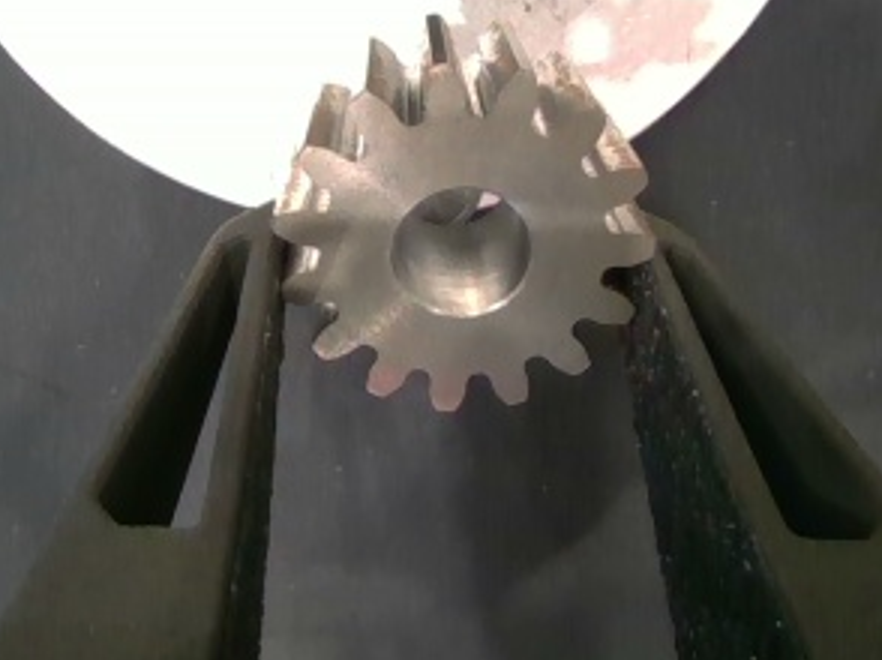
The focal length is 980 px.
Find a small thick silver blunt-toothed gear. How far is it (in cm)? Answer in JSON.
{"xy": [457, 214], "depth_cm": 11.9}
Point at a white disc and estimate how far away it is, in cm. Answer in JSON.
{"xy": [181, 19], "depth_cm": 15.0}
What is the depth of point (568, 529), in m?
0.201
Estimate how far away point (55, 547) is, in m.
0.074
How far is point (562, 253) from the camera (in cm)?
10.7
